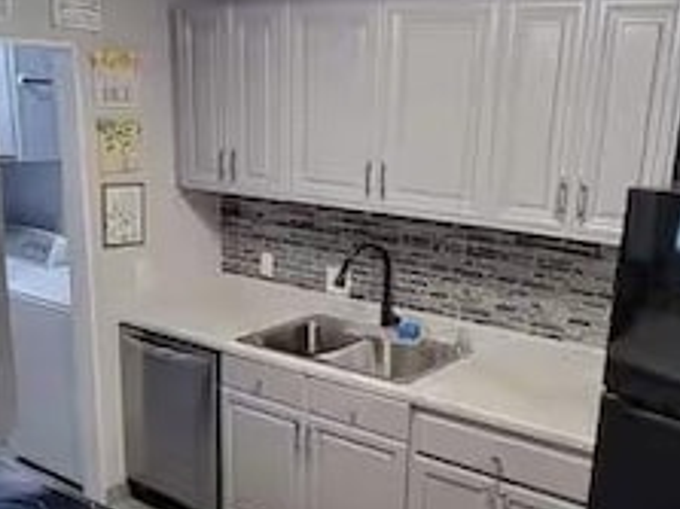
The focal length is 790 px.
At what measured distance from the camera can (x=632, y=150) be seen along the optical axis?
2366mm

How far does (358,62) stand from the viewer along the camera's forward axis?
9.60 ft

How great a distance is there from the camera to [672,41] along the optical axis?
2.26 m

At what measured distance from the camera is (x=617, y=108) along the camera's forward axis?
2.38m

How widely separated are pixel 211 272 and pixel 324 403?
3.96ft

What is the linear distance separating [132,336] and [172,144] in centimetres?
84

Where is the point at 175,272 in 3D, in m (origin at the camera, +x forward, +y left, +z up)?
(3.61, 0.73, -0.10)

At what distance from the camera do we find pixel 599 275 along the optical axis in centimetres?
273

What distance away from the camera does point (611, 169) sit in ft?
7.92

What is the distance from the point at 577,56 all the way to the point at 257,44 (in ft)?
4.25

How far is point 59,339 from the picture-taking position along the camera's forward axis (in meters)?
3.47

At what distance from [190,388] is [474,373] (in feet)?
3.77

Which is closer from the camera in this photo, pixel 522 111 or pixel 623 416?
pixel 623 416

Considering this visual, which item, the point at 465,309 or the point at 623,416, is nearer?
the point at 623,416

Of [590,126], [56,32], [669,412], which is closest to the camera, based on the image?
[669,412]

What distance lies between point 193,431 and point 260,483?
0.36m

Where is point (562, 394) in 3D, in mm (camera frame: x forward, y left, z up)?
(2506, -729, -462)

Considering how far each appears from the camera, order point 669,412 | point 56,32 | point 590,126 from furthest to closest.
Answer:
point 56,32
point 590,126
point 669,412

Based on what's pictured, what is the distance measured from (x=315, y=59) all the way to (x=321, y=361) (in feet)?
3.68

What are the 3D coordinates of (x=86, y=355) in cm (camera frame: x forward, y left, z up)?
(336, 105, -43)

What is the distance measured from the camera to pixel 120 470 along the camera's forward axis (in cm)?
354

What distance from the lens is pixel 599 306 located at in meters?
2.74

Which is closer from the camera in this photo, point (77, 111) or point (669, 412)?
point (669, 412)
